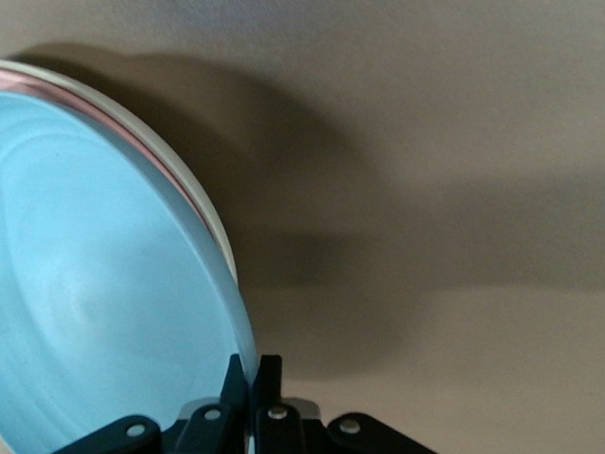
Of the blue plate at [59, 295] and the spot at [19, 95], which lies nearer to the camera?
The spot at [19, 95]
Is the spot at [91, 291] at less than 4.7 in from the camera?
No
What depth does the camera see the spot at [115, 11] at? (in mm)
About 166 mm
